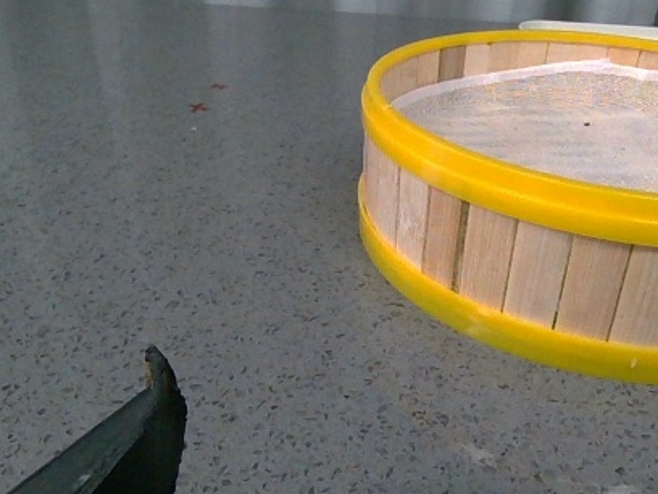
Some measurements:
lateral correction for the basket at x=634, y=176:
right
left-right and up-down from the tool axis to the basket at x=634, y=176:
right by 10.2 centimeters, down by 4.1 centimeters
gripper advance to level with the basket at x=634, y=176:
19.3 centimeters
